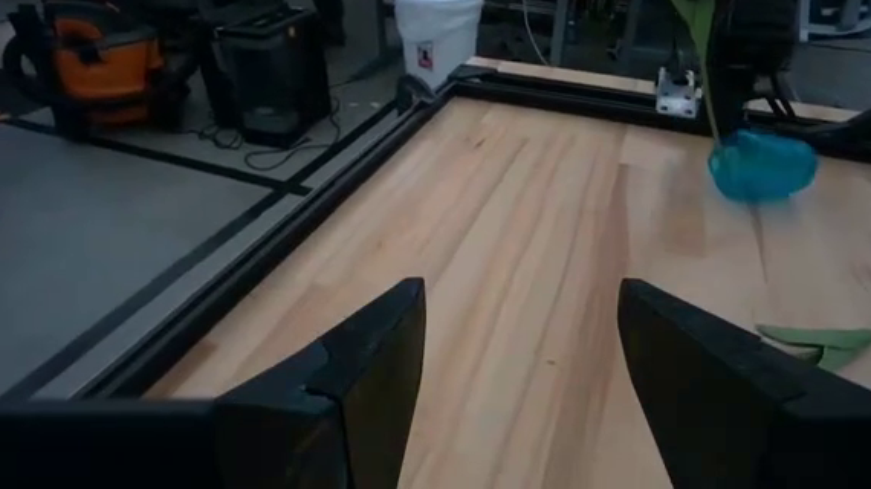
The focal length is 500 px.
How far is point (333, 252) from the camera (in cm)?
42.4
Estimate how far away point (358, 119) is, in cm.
253.7
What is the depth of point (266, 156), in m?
2.194
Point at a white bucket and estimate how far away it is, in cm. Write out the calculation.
Position in the image: (439, 6)
Edges: (399, 30), (475, 40)
Apparent size = sqrt((475 - 399)^2 + (40 - 30)^2) = 77 px
Physical size ≈ 37.7 cm
Depth = focal length * physical size / apparent size = 500 * 37.7 / 77 = 244.8 cm
